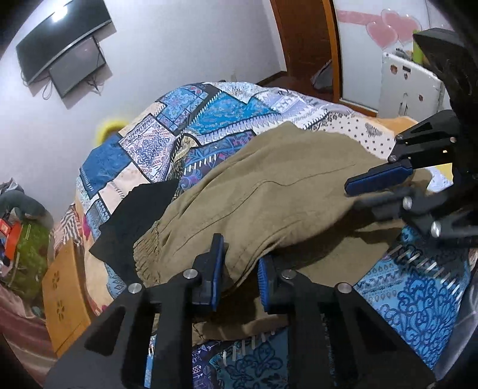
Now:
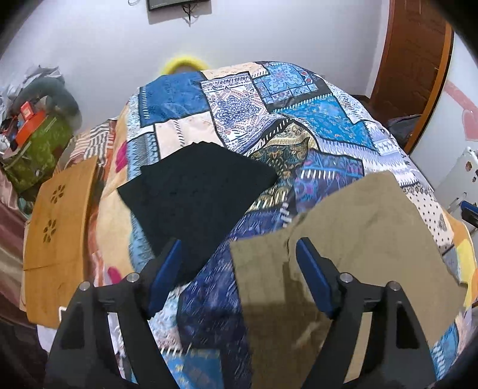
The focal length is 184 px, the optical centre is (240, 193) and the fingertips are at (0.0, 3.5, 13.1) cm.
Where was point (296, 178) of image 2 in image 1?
[181, 177]
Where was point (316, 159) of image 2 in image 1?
[195, 154]
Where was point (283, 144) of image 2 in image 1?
[180, 157]
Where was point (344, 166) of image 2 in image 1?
[228, 144]
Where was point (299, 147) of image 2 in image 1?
[188, 152]
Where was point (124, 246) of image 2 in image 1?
[105, 287]
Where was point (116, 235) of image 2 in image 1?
[99, 283]
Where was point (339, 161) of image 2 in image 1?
[221, 143]
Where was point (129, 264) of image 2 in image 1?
[110, 296]
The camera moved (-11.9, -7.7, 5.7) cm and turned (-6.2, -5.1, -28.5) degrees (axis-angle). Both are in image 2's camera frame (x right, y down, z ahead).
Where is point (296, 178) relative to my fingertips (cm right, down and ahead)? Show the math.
In image 1: (181, 177)
Lens distortion: small
With the camera's turn undone = (181, 177) rotated by (6.2, 5.1, 28.5) degrees = (216, 136)
Disparity in x = 216 - 296 = -80 px
Pixels from centre = 216 - 240 = -24 px
Depth = (focal length × move right - pixels from centre × move ahead) / disparity = (184 × (-11.9) - (-24) × 5.7) / (-80) = (-2189.6 - (-136.8)) / (-80) = -2052.8 / (-80) = 25.7 cm
Right of the camera ≈ 8.2 cm
Down from the camera ≈ -2.1 cm
Offset = (right, down, depth) - fingertips = (8.2, -2.1, 25.7) - (0.0, 3.5, 13.1) = (8.2, -5.6, 12.6) cm
Between the fingers? no
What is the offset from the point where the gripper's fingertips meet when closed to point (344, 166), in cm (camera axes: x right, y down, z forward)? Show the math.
In image 1: (228, 144)
Lens distortion: too large to triangulate
Depth ≈ 28.4 cm
Right of the camera ≈ 18.4 cm
Down from the camera ≈ -4.6 cm
Offset = (right, down, depth) - fingertips = (18.4, -4.6, 28.4) - (0.0, 3.5, 13.1) = (18.4, -8.1, 15.3) cm
Between the fingers? no
